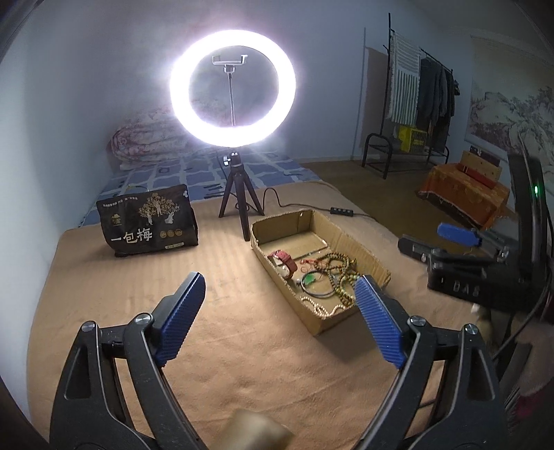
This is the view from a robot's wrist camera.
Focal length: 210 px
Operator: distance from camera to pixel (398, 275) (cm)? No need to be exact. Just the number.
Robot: 41
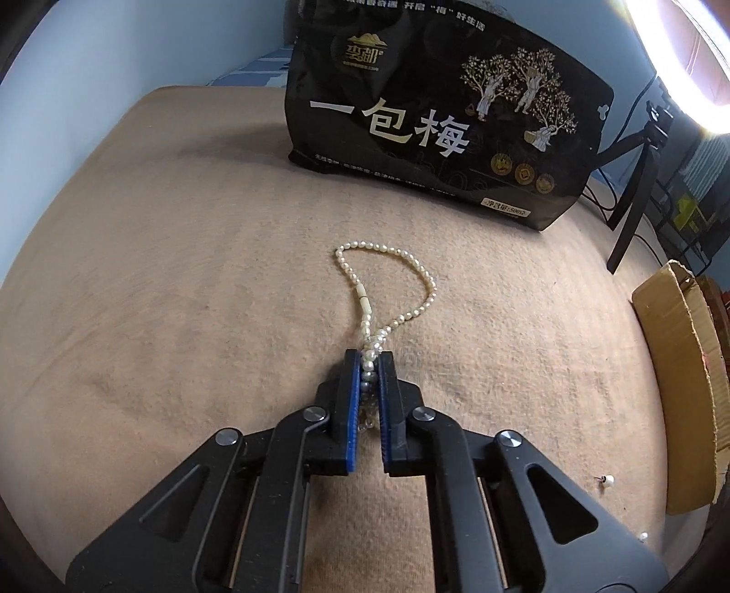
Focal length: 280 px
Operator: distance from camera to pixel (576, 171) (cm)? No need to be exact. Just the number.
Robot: 16
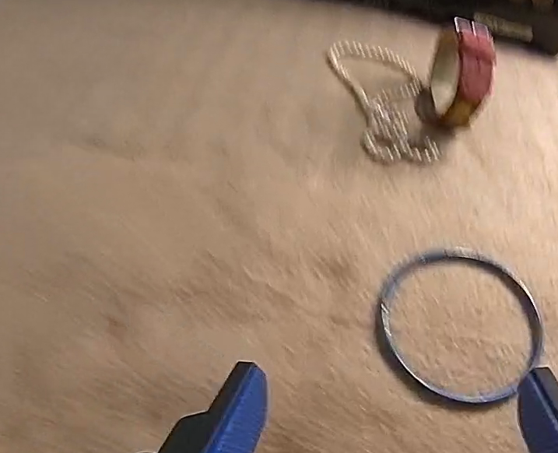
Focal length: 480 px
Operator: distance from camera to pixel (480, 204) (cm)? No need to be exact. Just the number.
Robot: 22
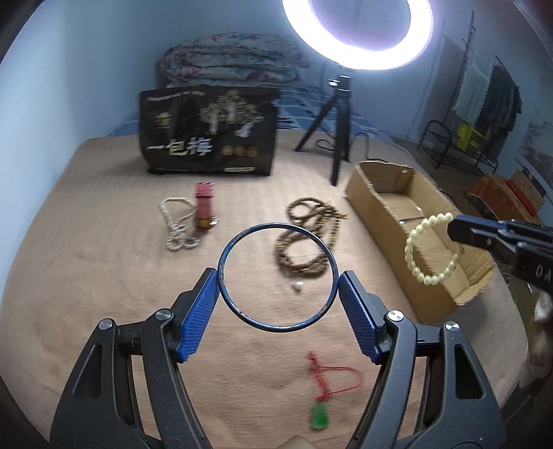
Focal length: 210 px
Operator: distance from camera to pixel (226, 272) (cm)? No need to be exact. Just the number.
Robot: 22
